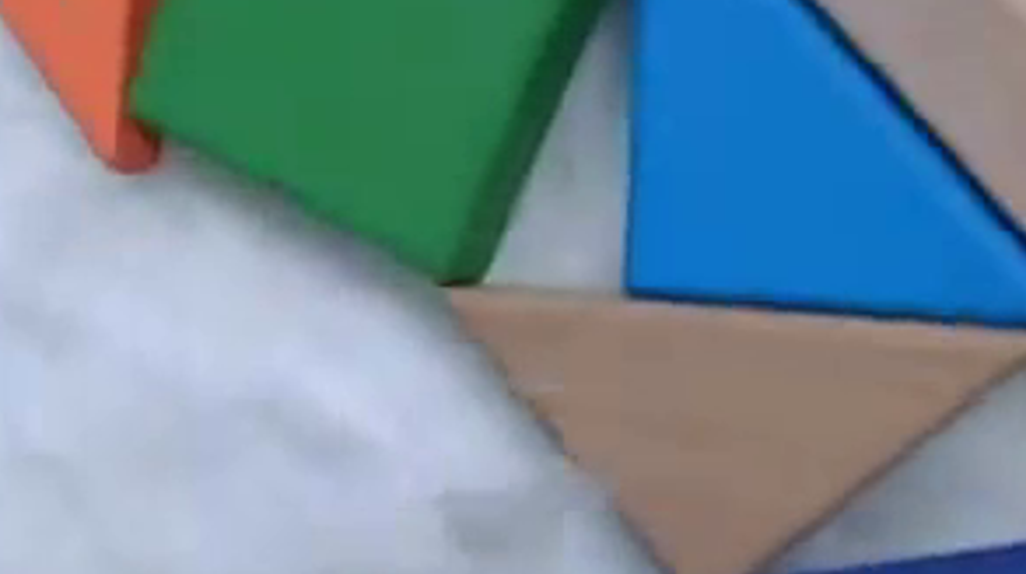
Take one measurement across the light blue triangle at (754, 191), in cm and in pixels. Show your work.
True span ≈ 2.3 cm
Edge pixels: (639, 296), (881, 77)
Span in pixels = √((881 - 639)² + (296 - 77)²) = 326 px
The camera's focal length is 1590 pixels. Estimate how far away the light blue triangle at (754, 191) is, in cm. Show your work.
Depth = focal length · true span / span in pixels = 1590 · 2.3 / 326 = 11.2 cm
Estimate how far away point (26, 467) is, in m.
0.156
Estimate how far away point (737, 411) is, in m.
0.119
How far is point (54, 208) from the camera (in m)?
0.150
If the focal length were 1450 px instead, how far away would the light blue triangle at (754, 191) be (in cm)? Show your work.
Depth = focal length · true span / span in pixels = 1450 · 2.3 / 326 = 10.2 cm
